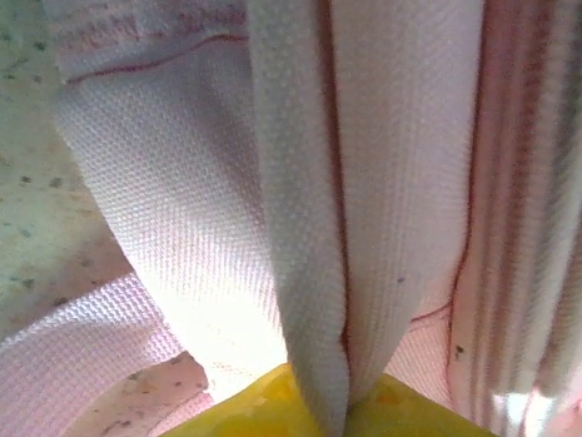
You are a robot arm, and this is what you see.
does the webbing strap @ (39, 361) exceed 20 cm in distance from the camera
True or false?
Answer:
False.
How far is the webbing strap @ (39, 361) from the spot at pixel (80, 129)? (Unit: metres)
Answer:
About 0.053 m.
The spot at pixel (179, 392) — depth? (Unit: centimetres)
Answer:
13.1 cm from the camera.
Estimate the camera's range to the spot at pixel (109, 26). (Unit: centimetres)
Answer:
Looks like 8.1 cm.
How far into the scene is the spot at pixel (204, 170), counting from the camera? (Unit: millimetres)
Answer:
It's roughly 81 mm from the lens.
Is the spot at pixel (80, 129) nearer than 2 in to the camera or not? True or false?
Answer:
False.
